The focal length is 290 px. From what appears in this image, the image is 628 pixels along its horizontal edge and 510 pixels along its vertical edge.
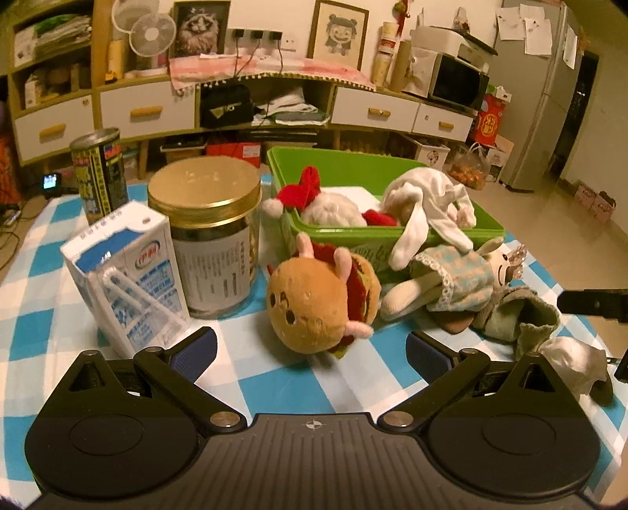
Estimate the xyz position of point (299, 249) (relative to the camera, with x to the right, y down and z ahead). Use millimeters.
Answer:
(-9, -11, 204)

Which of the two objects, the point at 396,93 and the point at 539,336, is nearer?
the point at 539,336

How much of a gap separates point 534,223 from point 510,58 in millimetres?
1131

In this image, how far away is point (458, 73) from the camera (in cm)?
111.3

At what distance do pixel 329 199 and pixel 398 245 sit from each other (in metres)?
0.071

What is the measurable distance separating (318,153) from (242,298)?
0.238m

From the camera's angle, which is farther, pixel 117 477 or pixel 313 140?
pixel 313 140

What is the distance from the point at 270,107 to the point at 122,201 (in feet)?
3.176

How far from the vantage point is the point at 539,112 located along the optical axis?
124.9 cm

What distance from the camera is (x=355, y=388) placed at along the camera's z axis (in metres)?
0.199

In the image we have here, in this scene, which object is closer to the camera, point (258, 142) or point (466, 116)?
point (258, 142)

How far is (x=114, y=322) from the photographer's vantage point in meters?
0.142

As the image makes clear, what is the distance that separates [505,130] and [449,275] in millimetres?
1975

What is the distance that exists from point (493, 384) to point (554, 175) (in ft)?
13.419

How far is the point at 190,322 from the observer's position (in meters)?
0.221

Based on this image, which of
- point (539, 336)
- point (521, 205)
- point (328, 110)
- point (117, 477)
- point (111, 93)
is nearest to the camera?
point (117, 477)

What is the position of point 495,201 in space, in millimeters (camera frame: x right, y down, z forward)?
(1059, -372, 1439)

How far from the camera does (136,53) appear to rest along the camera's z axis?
0.776 m

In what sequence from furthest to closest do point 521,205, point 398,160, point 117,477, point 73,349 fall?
point 521,205 → point 398,160 → point 73,349 → point 117,477

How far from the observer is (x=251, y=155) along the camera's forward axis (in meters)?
1.109

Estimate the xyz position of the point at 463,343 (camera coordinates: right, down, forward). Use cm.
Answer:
(13.9, 7.3, 24.1)

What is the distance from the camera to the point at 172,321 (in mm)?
197

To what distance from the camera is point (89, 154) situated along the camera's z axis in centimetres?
18.4
